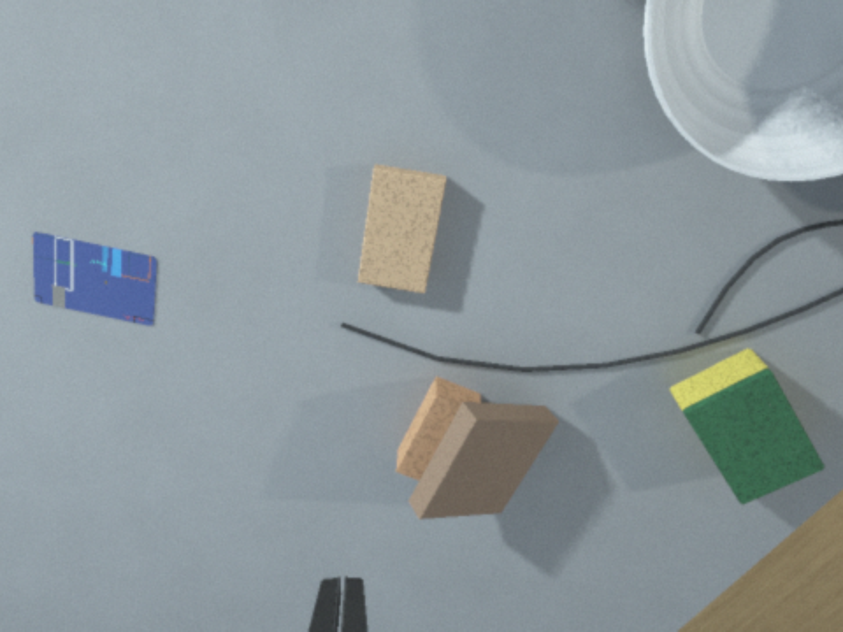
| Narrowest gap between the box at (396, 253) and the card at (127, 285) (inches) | 5.5 |
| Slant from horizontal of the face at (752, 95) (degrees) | 28 |
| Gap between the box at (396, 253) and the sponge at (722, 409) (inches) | 7.4 |
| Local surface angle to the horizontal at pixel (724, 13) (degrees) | 0 |
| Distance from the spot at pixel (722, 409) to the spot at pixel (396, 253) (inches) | 9.4 |
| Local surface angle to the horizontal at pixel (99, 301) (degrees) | 0 |
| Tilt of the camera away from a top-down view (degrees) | 25 |
